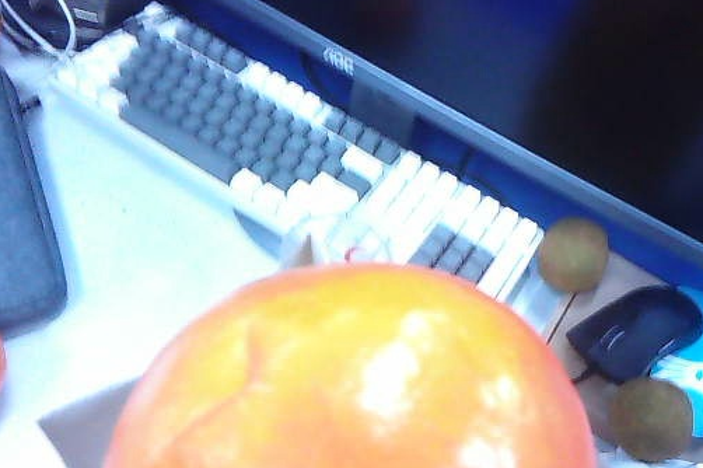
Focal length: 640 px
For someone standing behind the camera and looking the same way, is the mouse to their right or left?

right

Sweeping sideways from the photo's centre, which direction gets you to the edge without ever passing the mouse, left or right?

left

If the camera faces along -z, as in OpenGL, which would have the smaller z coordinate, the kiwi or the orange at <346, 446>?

the kiwi

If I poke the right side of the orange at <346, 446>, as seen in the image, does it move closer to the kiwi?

no

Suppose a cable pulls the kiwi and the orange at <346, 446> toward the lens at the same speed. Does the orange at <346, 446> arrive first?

yes

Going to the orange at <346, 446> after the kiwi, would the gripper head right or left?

left

